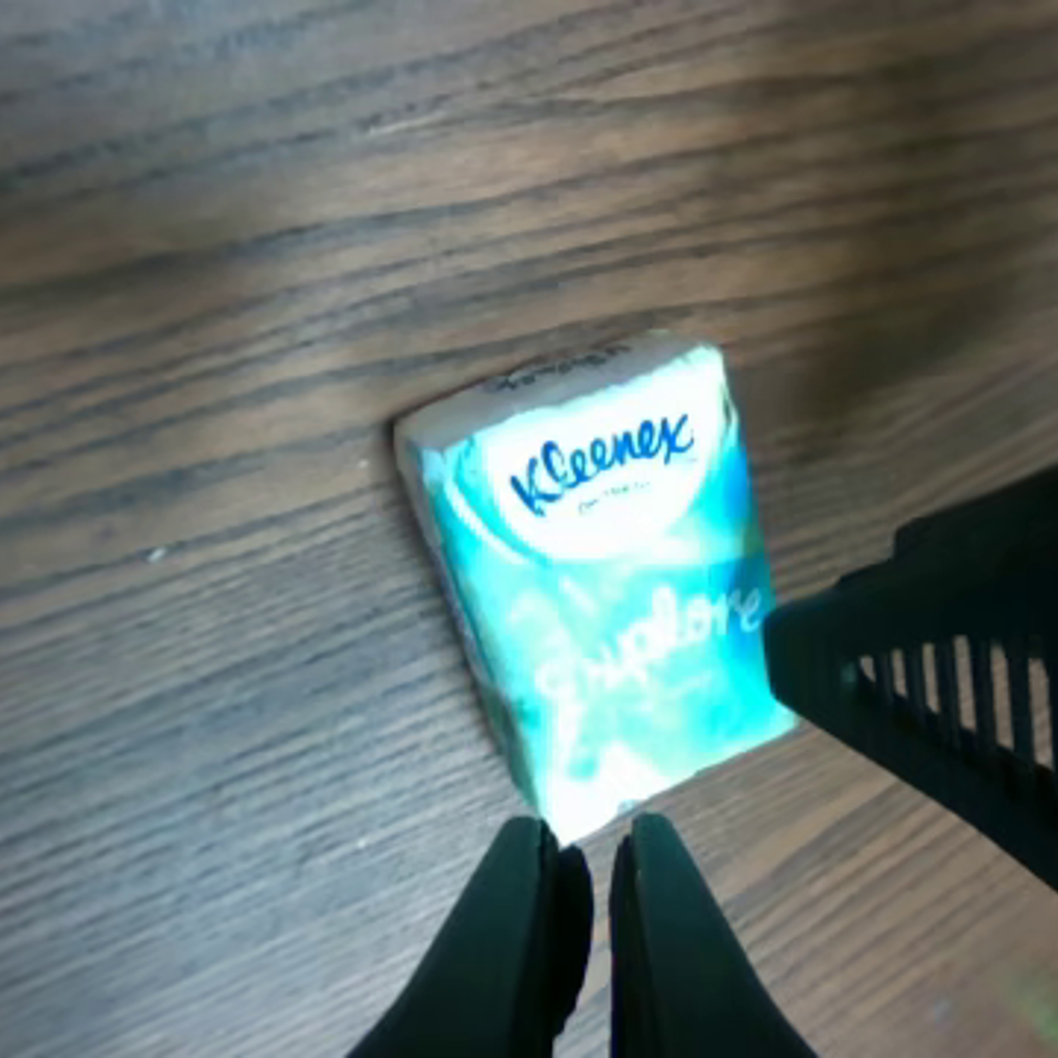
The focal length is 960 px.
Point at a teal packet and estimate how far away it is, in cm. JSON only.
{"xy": [574, 465], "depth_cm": 14.1}
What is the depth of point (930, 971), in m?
0.264
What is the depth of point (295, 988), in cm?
18.0
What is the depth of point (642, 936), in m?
0.070
